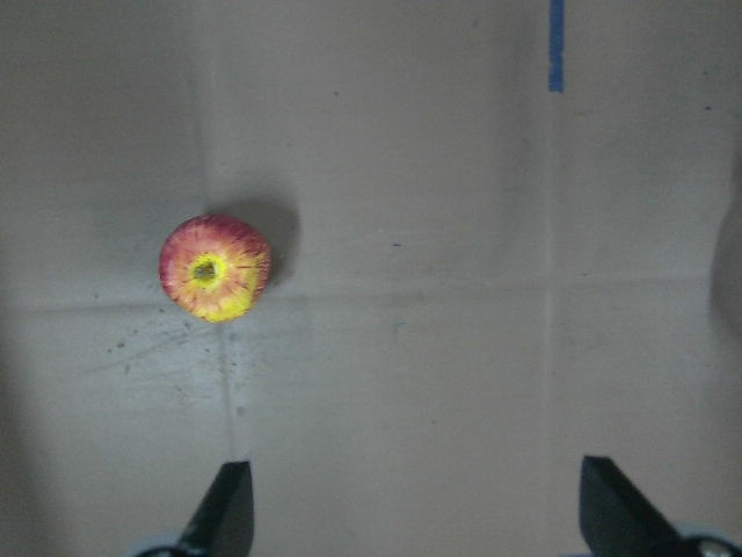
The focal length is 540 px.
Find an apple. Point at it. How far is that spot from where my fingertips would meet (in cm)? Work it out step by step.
Where the fingertips would meet: at (414, 476), depth ≈ 16.0 cm
Apple: at (215, 258), depth ≈ 32.8 cm
Ahead = object depth - fingertip depth = 32.8 - 16.0 = 16.8 cm
Right of the fingertips ≈ -11.0 cm
Down from the fingertips ≈ -7.0 cm
Total distance = √(ahead² + right² + down²) = √(16.8² + (-11.0)² + (-7.0)²) = 21.3 cm
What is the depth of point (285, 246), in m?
0.386
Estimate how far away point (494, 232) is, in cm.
38.8
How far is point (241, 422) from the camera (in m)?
0.411
